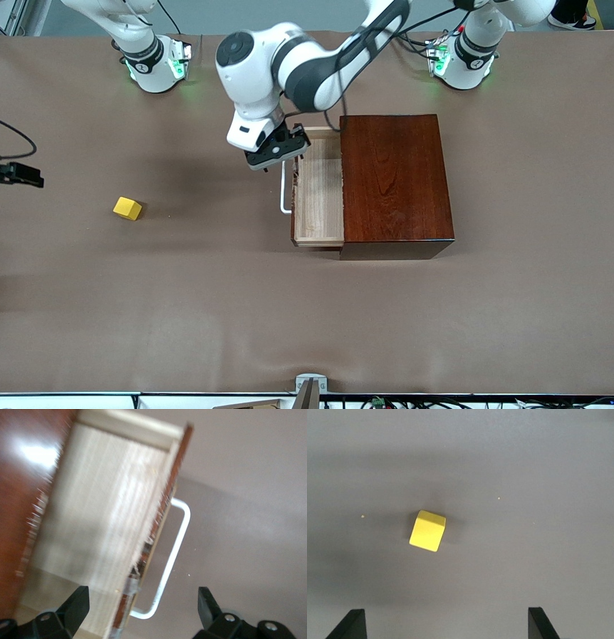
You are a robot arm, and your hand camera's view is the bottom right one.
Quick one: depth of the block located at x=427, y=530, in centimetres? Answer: It's about 45.7 cm away.
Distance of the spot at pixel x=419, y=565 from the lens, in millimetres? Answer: It's roughly 535 mm from the lens.
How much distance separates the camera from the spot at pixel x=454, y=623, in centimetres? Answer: 58.0 cm or so.
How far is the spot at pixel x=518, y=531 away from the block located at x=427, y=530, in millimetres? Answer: Roughly 171 mm.
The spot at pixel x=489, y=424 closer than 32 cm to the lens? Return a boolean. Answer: False
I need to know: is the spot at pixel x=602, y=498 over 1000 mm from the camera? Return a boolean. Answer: False
